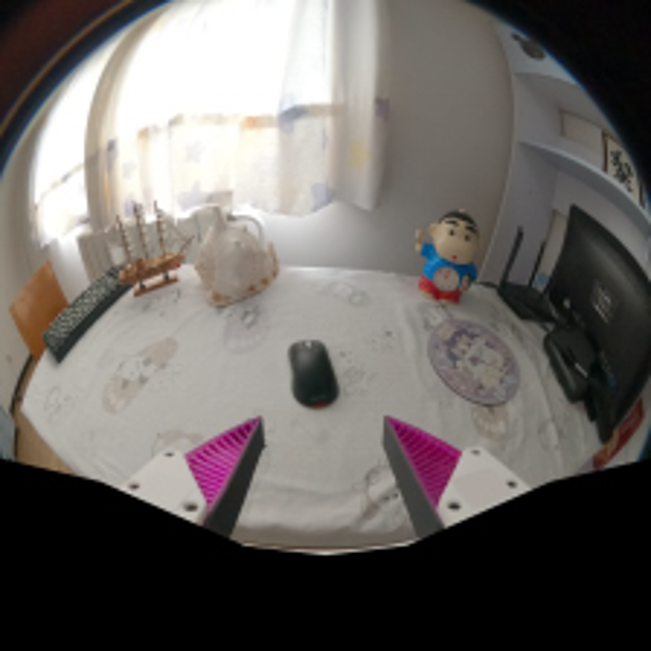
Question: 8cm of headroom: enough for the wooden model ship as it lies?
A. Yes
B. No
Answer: B

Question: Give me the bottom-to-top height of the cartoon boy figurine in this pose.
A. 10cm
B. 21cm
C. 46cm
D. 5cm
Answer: B

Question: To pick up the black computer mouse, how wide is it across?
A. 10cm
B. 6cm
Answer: B

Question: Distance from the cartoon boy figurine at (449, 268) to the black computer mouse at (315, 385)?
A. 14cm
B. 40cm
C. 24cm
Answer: B

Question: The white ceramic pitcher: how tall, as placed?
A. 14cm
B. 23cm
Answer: A

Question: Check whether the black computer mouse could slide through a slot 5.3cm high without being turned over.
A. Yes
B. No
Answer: A

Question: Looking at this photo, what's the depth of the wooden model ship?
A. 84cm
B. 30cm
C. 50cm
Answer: C

